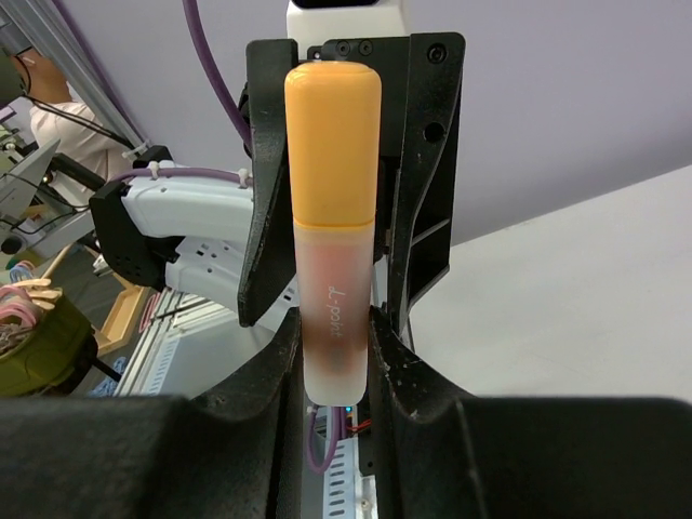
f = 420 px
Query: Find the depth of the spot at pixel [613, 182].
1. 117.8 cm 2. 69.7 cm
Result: 2.
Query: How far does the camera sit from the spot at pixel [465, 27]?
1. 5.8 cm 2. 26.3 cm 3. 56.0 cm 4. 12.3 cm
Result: 3.
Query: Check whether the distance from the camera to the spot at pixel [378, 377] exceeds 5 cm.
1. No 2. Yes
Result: 2.
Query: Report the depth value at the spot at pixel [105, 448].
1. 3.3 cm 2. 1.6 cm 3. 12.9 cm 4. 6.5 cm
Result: 1.
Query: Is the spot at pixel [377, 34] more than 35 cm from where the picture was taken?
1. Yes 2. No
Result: 2.
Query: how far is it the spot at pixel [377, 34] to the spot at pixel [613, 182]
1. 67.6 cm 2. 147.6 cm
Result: 1.
